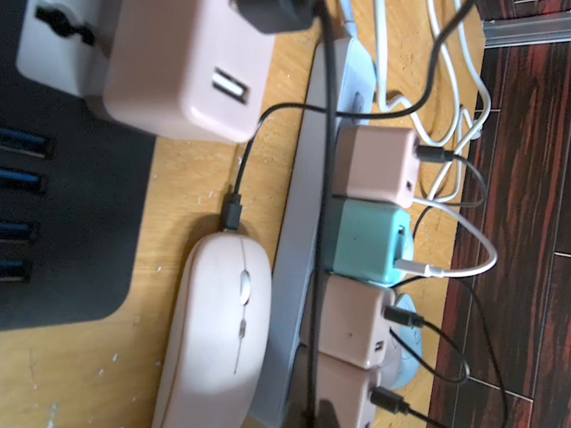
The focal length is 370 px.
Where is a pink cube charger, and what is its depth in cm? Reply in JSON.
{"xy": [191, 57], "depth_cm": 8.4}
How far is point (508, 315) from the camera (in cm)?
62.2
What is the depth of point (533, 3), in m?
0.598
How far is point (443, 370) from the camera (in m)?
0.666
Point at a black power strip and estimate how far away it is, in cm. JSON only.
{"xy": [32, 176], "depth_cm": 9.5}
